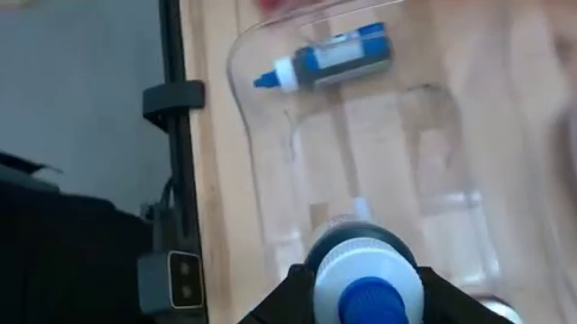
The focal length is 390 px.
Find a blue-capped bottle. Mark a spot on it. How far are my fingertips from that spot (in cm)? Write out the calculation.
Where the fingertips would meet: pixel (363, 283), depth ≈ 10.9 cm
Blue-capped bottle: pixel (354, 55), depth ≈ 30.8 cm
Ahead = object depth - fingertip depth = 30.8 - 10.9 = 19.9 cm
Right of the fingertips ≈ 1.2 cm
Down from the fingertips ≈ -14.7 cm
Total distance = √(ahead² + right² + down²) = √(19.9² + 1.2² + (-14.7)²) = 24.8 cm
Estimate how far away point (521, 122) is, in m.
0.311
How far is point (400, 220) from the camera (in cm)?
31.1
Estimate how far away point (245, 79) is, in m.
0.356
